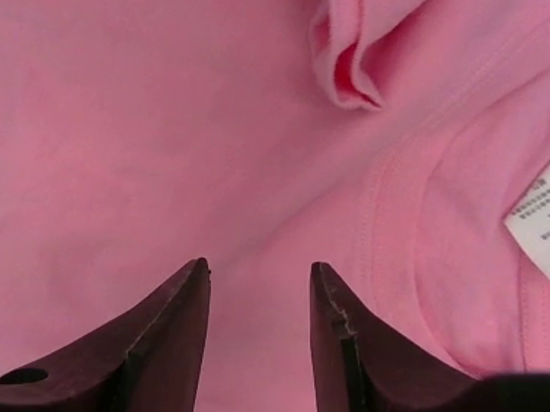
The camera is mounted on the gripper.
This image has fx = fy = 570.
* **point (245,254) z distance from camera (cm):** 23.3
* **point (357,53) z distance from camera (cm):** 17.2
* **point (290,256) z distance from camera (cm):** 23.3
* **point (434,40) z distance from camera (cm):** 18.9
